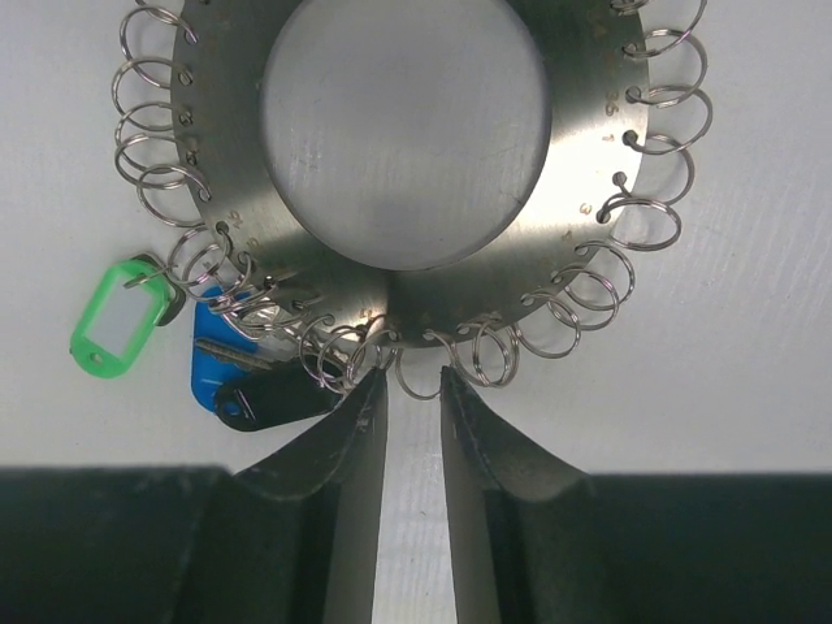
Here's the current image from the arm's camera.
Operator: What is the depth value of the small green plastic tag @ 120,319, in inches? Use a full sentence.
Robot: The small green plastic tag @ 120,319 lies at roughly 7in from the camera.
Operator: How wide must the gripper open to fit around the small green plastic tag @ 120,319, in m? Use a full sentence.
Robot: The real width of the small green plastic tag @ 120,319 is roughly 0.02m.
